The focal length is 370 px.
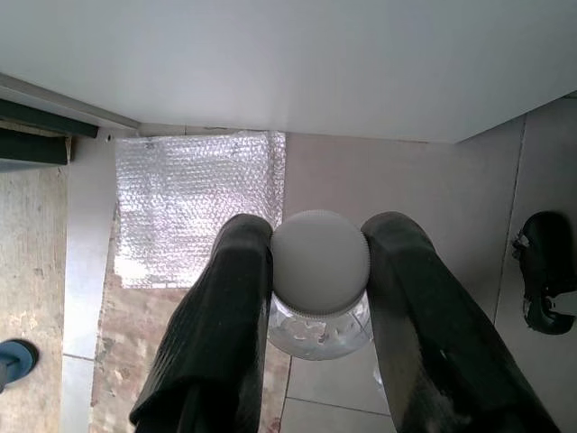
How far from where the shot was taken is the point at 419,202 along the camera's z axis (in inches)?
24.61

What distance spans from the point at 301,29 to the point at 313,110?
0.23 m

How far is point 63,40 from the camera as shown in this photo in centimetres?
30.5

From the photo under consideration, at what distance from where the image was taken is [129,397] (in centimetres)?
74.1

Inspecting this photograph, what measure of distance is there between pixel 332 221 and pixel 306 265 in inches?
0.52

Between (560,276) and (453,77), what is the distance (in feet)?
1.37

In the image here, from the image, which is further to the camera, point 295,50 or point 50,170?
point 50,170

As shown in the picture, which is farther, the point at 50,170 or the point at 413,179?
the point at 50,170

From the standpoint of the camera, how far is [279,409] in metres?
0.69

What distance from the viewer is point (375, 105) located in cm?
42.3

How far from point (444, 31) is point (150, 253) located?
2.042 ft

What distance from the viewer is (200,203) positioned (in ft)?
2.19

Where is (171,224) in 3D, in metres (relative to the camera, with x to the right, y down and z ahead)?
(-0.226, 0.018, 0.681)

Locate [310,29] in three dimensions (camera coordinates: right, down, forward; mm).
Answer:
(12, -127, 249)

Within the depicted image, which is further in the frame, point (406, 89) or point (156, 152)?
point (156, 152)

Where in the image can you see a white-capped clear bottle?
[320,271]

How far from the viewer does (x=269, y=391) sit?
693mm

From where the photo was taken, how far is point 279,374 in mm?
688
